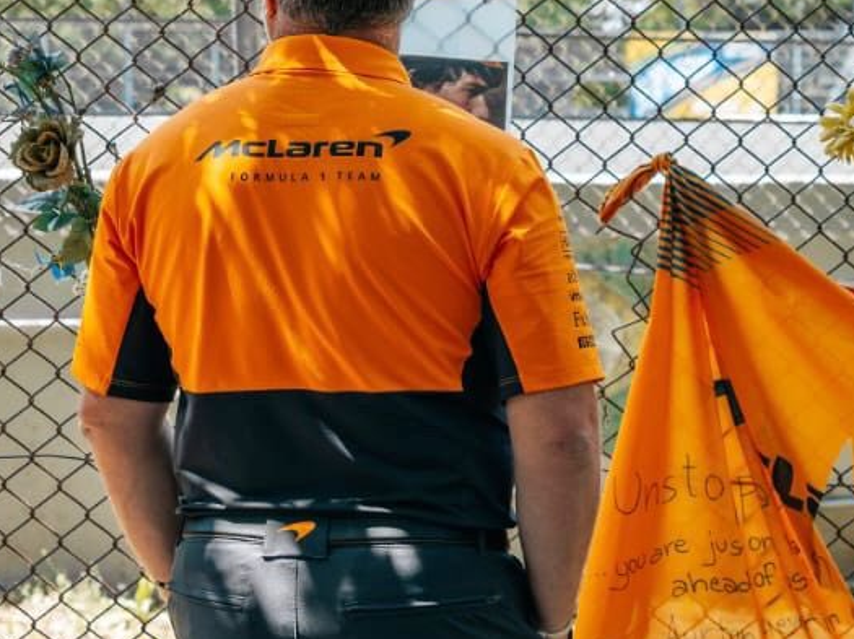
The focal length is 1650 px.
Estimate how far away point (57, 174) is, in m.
2.58
